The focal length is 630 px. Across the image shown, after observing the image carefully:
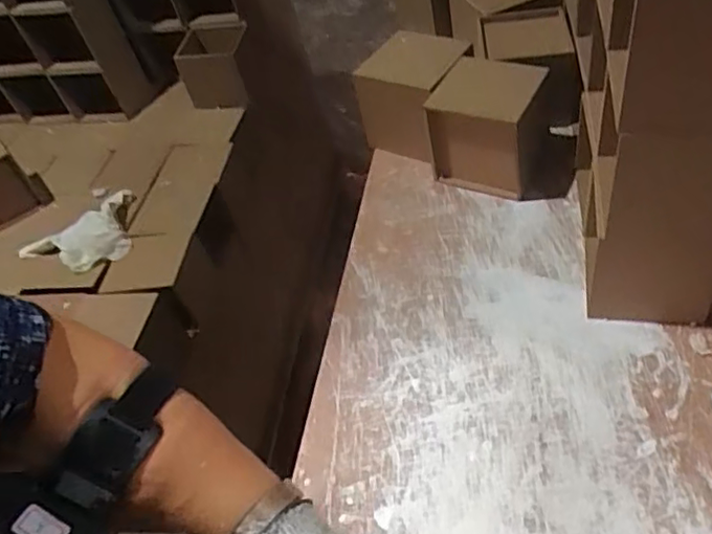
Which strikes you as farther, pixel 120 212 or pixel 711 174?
pixel 120 212

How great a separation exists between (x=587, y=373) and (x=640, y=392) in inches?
1.84

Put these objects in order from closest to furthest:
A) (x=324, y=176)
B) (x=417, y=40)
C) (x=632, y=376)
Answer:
(x=632, y=376) < (x=417, y=40) < (x=324, y=176)

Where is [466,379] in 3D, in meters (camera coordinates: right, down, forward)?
(0.102, 0.102, 0.571)

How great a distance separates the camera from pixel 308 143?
5.709 feet

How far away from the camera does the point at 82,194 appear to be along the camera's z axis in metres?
1.180

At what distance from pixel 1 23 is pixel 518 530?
126.4 cm

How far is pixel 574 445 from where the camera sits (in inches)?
19.95

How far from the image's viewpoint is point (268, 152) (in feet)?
4.992

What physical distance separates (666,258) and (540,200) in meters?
0.209

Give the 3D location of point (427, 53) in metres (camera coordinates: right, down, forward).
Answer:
(0.095, -0.278, 0.807)

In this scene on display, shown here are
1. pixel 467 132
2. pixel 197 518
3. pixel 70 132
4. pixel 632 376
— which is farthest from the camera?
pixel 70 132

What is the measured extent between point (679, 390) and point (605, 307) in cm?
10.1

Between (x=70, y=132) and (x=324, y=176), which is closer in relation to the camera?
(x=70, y=132)

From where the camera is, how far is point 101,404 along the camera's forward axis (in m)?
0.359

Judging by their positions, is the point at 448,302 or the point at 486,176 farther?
the point at 486,176

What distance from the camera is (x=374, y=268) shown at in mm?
693

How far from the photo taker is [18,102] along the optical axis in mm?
1375

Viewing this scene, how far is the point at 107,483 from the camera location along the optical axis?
349mm

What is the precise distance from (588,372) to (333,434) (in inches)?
9.20

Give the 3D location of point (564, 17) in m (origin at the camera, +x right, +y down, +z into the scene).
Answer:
(0.275, -0.329, 0.790)

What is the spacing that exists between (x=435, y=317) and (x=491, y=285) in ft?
0.222

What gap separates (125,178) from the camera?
47.00 inches
